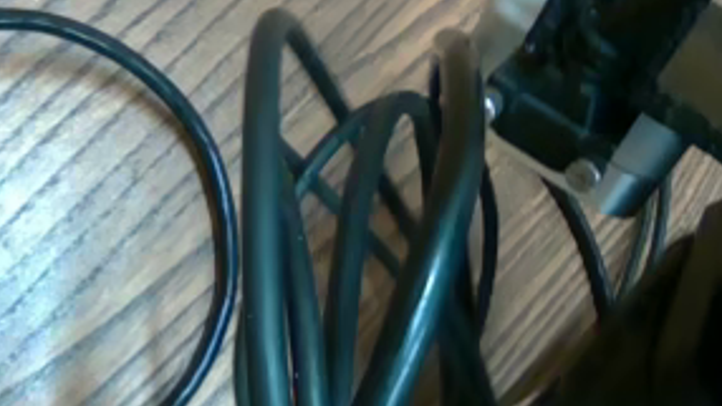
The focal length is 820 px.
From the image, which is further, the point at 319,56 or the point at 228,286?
the point at 319,56

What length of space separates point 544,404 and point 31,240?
129 millimetres

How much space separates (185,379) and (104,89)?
7.6cm

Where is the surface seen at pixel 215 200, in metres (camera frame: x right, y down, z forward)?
(-0.038, 0.000, 0.214)

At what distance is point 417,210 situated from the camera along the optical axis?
0.240 meters

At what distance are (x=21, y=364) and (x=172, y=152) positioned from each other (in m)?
0.065

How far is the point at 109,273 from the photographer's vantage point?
0.197 metres

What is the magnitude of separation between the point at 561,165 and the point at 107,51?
125 mm

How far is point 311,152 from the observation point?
0.227 metres

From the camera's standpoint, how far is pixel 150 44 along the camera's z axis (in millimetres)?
216

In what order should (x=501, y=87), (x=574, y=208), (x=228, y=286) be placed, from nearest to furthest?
(x=501, y=87), (x=228, y=286), (x=574, y=208)

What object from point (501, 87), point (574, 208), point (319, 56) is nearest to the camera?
point (501, 87)

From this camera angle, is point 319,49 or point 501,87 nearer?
point 501,87

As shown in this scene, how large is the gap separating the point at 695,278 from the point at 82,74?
0.490 ft

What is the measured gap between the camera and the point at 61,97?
0.663 feet

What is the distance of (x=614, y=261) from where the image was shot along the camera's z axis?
0.892 feet

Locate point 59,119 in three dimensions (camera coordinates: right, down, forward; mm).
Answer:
(-74, -20, 200)

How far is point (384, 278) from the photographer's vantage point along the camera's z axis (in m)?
0.229

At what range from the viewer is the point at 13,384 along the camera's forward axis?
0.592ft

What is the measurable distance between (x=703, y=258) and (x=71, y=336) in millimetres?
138

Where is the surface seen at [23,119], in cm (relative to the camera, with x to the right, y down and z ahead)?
(-8.2, -2.0, 19.6)

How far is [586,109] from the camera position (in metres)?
0.132
